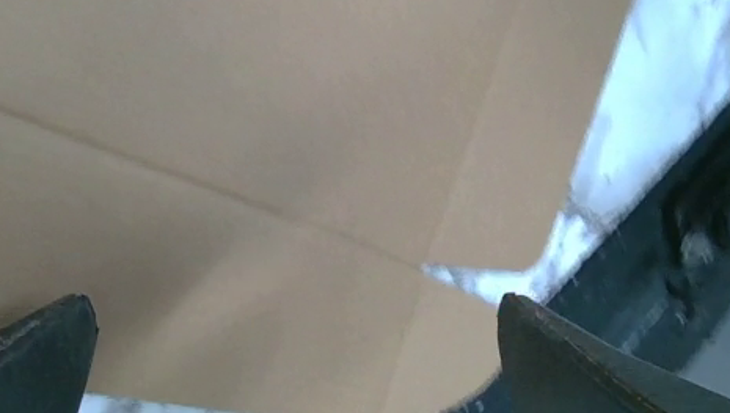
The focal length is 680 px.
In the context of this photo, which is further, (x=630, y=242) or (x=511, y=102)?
(x=630, y=242)

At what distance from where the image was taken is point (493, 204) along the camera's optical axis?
0.266 metres

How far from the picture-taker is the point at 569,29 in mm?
276

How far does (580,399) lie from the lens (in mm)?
104

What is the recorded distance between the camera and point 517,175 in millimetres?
272

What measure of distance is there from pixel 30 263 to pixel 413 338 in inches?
5.48

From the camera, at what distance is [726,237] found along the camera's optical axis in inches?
15.05

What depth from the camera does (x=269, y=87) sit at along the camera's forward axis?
0.633 feet

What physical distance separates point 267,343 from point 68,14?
0.109 m

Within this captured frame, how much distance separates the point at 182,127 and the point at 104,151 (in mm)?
22

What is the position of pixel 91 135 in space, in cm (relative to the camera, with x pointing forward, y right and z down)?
(16.3, -6.7, -1.7)

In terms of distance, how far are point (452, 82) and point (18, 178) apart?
0.145m

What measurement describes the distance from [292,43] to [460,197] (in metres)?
0.091

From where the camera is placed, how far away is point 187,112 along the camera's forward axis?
17.8 centimetres

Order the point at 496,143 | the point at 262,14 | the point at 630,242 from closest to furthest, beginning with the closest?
the point at 262,14 → the point at 496,143 → the point at 630,242

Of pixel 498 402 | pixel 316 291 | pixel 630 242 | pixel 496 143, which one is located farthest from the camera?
pixel 630 242

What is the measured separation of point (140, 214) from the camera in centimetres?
17.5

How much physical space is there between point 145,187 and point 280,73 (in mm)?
51

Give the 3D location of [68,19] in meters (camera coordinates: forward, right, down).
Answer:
(0.155, -0.069, -0.043)

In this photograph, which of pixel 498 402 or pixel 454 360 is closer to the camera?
pixel 454 360

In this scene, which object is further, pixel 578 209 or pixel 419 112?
pixel 578 209

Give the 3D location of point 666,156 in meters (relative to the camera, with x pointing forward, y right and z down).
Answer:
(0.345, 0.149, -0.025)

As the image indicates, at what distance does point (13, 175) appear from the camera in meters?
0.153
